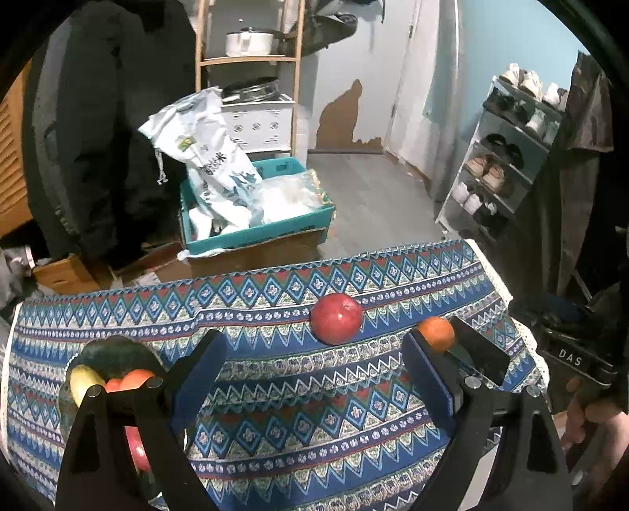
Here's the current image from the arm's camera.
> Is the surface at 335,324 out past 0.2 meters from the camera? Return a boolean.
true
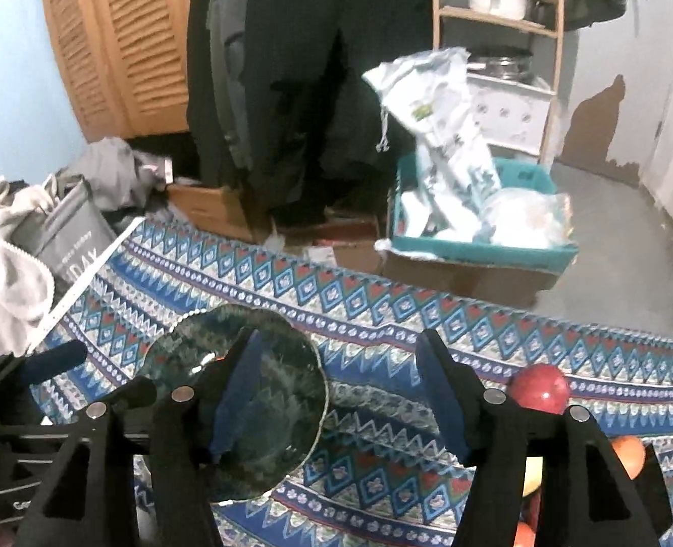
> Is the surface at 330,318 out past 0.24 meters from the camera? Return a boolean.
true
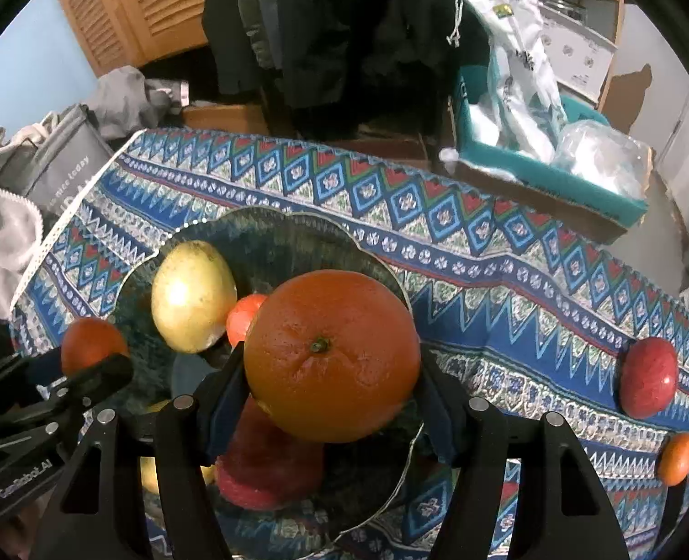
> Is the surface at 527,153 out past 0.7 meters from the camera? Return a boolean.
false
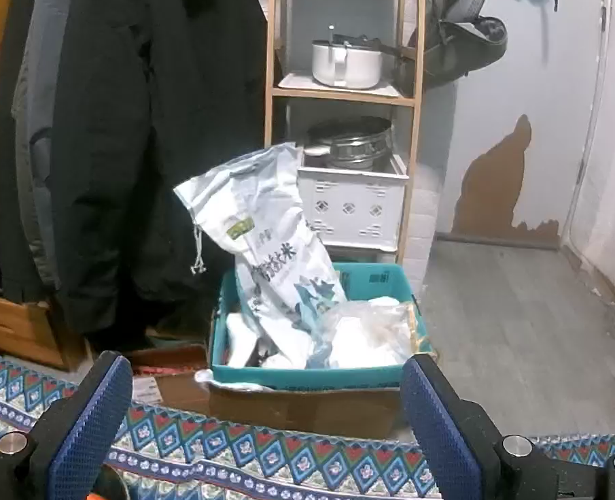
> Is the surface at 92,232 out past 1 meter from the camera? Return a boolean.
false
